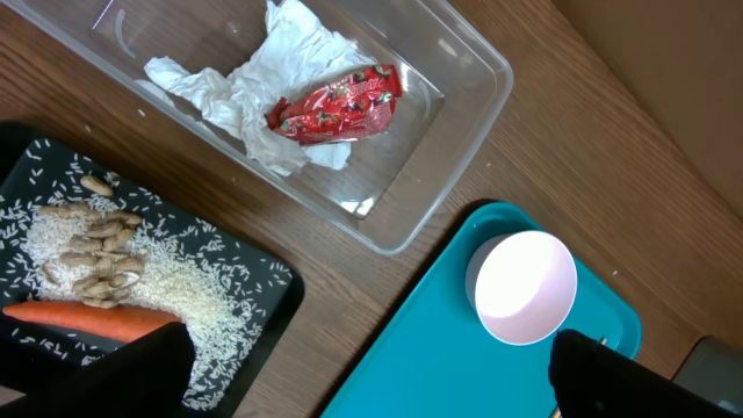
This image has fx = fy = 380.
left or right from the jaws to the red wrapper at pixel (344,112) ... Left.
Cam view up-or-down from the gripper's centerline for the teal serving tray at pixel (437,370) ... Down.
fingertip-to-black tray at pixel (21,138) distance ... 0.364 m.
the carrot at pixel (122,323) from gripper fingertips ... 0.319 m.
